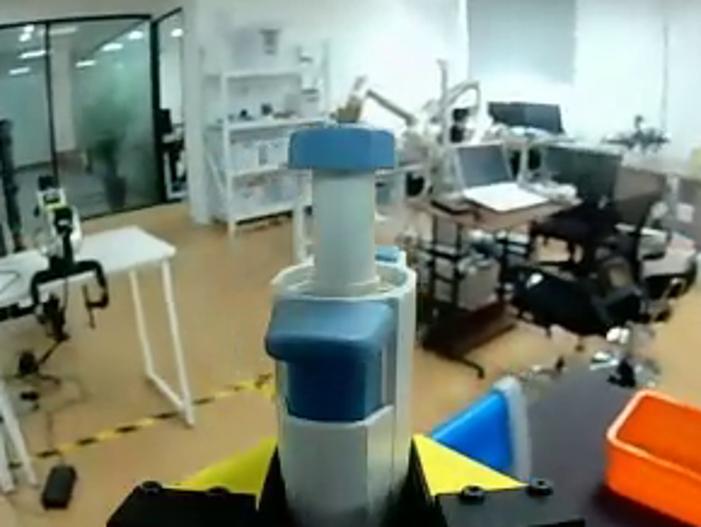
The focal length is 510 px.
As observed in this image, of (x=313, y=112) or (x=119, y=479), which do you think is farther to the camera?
(x=313, y=112)

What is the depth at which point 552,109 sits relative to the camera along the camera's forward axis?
16.828 ft

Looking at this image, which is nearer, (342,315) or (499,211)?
(342,315)

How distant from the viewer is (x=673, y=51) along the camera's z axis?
3997 millimetres

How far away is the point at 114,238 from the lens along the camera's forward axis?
1.910 meters

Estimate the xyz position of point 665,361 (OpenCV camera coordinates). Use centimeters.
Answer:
(165.8, 52.5, 230.7)

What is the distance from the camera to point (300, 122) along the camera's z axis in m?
4.861

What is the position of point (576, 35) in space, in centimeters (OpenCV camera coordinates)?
(246.0, -245.3, 478.8)

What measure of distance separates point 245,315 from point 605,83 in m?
4.319

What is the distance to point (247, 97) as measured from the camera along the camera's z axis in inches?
185.19

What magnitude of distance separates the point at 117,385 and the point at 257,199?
9.284ft

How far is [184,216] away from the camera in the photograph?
17.109 ft

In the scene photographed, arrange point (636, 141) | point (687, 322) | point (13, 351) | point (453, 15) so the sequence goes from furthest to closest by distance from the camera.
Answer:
1. point (453, 15)
2. point (636, 141)
3. point (687, 322)
4. point (13, 351)

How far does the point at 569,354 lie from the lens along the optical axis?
2.246 m

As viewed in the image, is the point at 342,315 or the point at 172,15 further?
the point at 172,15

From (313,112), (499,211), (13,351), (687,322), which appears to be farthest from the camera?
(313,112)

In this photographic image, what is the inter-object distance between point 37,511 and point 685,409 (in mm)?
1877

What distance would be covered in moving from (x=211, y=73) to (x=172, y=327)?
11.203 feet

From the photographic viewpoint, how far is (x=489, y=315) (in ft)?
9.127

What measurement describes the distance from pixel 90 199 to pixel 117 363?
369.1 centimetres

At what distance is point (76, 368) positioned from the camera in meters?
2.331

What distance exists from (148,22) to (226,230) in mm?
2830

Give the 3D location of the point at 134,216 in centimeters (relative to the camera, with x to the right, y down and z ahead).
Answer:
(-245.4, -52.6, 546.4)
